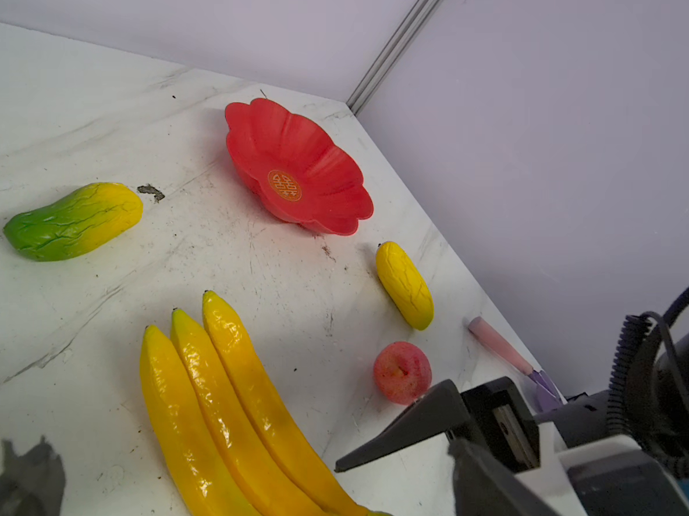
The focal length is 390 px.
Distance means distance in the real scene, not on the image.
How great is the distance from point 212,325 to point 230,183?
0.257 m

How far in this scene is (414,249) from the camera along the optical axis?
2.396 feet

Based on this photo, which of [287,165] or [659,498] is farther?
[287,165]

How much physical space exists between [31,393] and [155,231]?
190 mm

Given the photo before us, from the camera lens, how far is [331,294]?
0.519 m

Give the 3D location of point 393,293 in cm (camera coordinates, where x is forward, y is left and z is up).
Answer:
(57.9, -6.1, -4.5)

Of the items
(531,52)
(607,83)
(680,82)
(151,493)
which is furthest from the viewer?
(531,52)

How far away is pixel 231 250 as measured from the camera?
0.449 m

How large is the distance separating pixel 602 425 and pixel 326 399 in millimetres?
243

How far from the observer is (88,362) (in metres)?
0.283

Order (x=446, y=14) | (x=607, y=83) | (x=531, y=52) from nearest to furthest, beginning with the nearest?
1. (x=607, y=83)
2. (x=531, y=52)
3. (x=446, y=14)

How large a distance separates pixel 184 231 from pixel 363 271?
273 mm

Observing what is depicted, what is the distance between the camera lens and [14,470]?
0.229 ft

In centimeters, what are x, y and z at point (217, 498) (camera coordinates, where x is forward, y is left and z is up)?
(27.1, 9.1, -16.0)

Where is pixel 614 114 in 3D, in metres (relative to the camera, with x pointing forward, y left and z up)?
(0.734, -0.419, 0.218)

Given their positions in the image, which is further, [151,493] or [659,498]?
[151,493]

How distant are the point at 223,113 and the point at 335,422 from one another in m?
0.463

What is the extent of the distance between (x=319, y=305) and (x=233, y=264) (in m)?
0.120

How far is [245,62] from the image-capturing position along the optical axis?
0.725 meters

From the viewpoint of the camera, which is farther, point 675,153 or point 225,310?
point 675,153

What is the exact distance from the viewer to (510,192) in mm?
837

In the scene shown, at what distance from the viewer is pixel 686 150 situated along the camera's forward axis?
0.693 m

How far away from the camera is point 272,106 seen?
611 millimetres
